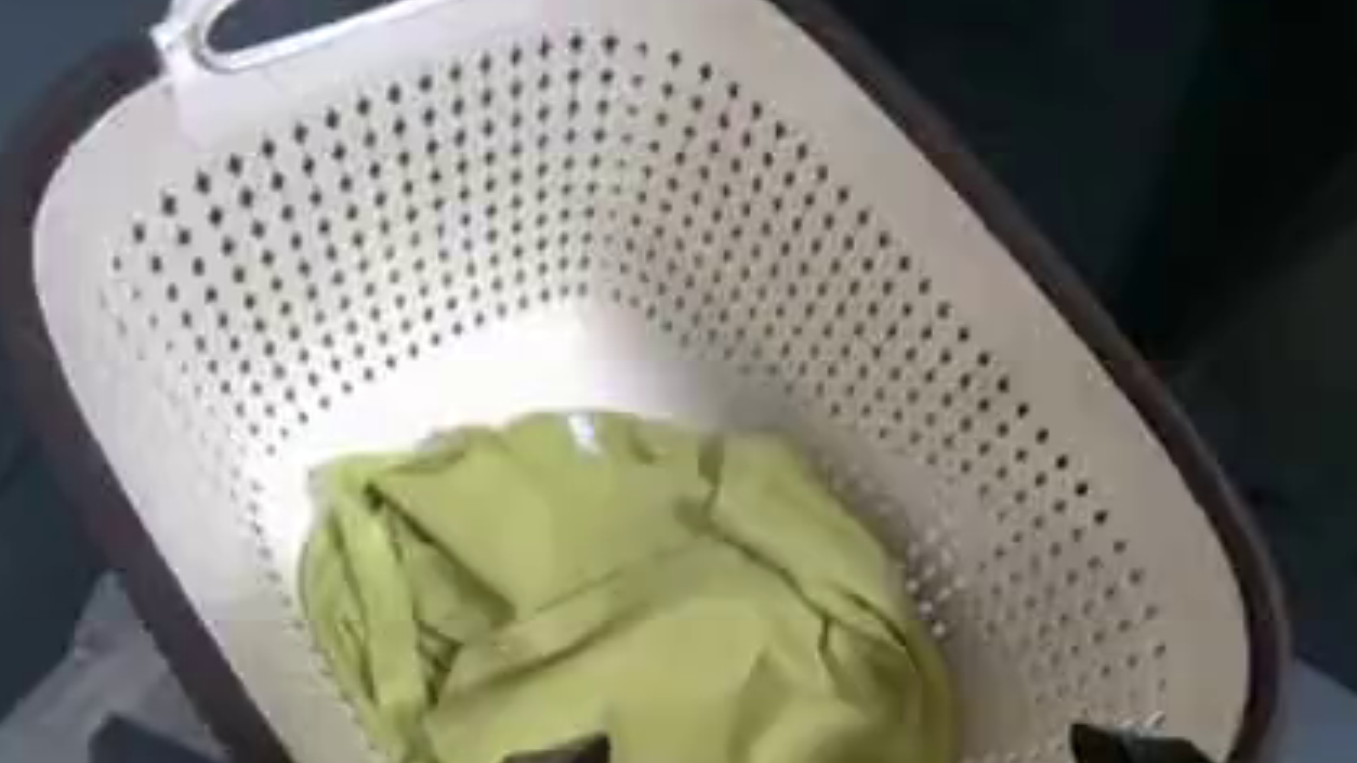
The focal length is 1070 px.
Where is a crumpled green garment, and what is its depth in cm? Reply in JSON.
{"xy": [624, 625], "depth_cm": 45.7}
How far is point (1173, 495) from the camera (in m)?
0.397
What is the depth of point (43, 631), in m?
0.443
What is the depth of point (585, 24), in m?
0.429
